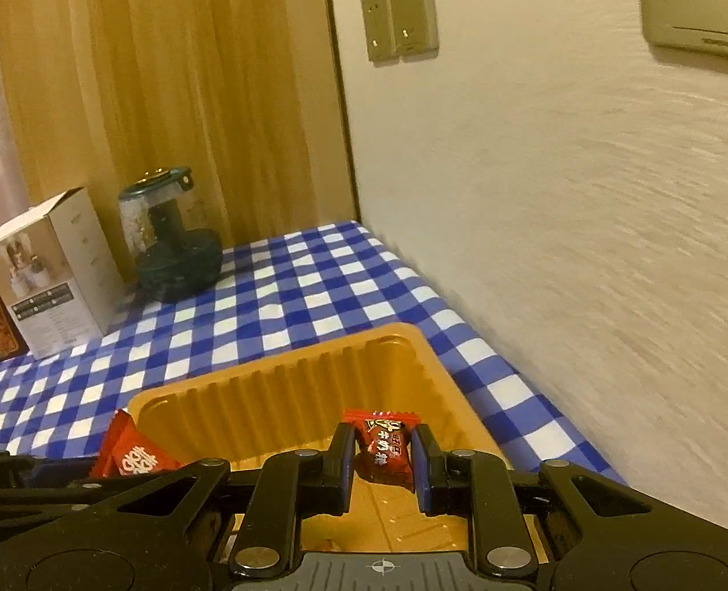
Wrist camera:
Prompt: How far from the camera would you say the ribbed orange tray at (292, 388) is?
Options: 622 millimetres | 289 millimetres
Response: 289 millimetres

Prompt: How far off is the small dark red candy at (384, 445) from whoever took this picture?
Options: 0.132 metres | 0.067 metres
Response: 0.132 metres

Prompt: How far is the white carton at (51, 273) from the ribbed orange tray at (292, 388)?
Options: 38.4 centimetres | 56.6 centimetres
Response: 38.4 centimetres

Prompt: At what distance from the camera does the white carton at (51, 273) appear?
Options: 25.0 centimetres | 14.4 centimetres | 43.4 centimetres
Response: 43.4 centimetres

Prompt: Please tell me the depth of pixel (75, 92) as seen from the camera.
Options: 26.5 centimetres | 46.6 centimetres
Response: 46.6 centimetres

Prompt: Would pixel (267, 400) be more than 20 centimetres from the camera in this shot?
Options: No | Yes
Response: Yes

